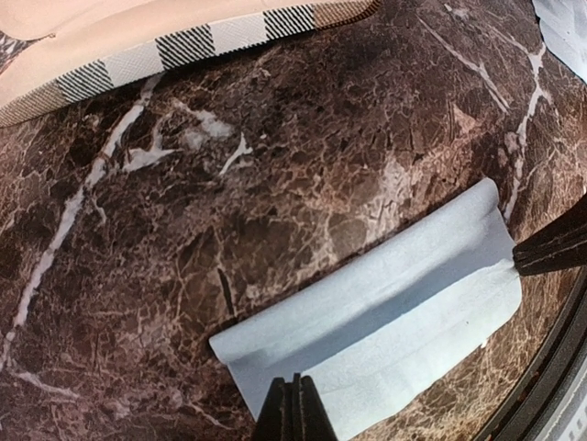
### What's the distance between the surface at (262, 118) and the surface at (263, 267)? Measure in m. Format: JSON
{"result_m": 0.057}

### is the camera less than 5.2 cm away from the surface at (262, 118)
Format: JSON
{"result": false}

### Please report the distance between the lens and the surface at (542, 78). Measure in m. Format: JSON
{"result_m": 0.147}

